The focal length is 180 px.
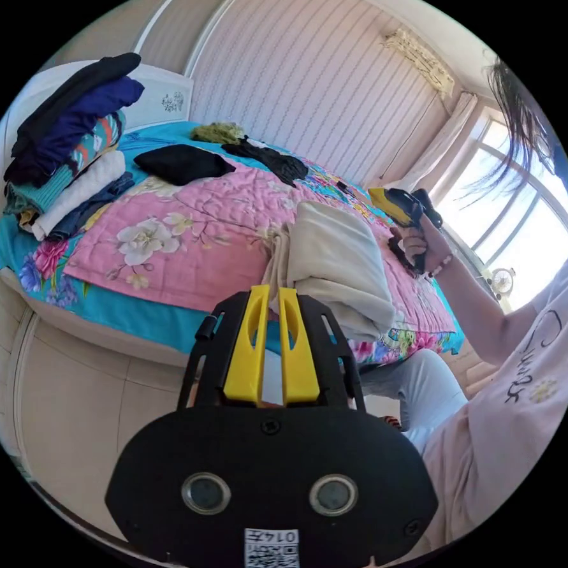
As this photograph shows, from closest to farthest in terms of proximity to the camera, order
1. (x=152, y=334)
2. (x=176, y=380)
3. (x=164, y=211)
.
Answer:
1. (x=152, y=334)
2. (x=164, y=211)
3. (x=176, y=380)

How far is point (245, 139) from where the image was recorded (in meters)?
1.290

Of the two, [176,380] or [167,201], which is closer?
[167,201]

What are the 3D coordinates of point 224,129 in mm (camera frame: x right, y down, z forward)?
(-496, -1317, 1135)

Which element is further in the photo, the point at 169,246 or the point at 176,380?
the point at 176,380

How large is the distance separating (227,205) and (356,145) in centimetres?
233.3

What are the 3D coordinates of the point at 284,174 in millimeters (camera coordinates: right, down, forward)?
(4, -688, 1016)

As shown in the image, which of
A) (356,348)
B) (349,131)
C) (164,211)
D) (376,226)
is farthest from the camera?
(349,131)

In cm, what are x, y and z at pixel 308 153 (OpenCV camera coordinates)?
(32.3, -167.1, 195.5)

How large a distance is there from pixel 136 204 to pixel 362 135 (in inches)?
102.16

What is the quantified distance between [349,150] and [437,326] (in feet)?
7.510

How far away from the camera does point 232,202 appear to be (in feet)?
1.831

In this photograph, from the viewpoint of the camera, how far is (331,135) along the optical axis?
5.776 ft

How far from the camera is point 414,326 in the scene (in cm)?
63.5

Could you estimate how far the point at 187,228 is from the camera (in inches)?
15.60

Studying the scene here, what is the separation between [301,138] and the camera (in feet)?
5.909

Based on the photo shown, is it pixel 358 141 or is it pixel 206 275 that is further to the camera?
pixel 358 141

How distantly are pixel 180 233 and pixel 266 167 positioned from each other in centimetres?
94.7

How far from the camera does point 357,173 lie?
214.5 centimetres

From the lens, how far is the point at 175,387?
0.651m

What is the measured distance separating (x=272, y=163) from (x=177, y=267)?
45.85 inches

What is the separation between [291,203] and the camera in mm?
786

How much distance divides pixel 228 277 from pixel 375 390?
0.923 meters
